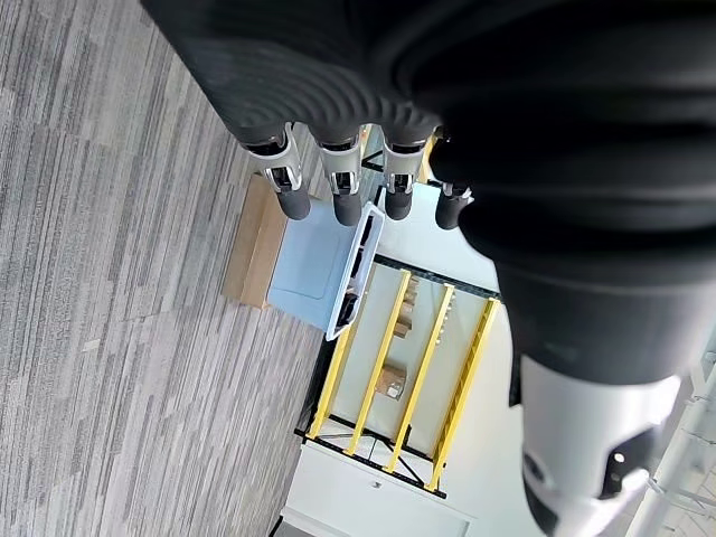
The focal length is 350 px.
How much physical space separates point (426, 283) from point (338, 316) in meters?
1.38

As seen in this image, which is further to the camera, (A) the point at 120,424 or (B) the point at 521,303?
(A) the point at 120,424

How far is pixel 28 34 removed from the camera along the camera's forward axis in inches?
17.00

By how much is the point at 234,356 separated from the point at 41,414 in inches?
22.98

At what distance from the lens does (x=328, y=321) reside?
95.8cm

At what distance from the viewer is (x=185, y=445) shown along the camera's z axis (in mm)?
1088

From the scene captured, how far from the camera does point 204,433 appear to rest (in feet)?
3.83

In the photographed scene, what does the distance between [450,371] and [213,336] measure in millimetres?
1623

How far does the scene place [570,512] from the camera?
0.07 metres

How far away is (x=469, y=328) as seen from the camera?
225.6cm

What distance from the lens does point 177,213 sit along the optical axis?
779 millimetres

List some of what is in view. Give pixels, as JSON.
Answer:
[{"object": "box", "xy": [318, 258]}]

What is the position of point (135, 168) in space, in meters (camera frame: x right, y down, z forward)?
(-0.422, -0.221, 0.646)

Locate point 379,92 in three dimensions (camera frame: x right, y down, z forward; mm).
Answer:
(3, -41, 74)

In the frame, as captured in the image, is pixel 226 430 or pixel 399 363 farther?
pixel 399 363

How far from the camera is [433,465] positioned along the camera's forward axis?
7.386 ft

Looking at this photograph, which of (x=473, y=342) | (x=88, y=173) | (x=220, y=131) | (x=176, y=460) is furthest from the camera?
(x=473, y=342)

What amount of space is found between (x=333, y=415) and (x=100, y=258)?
76.40 inches
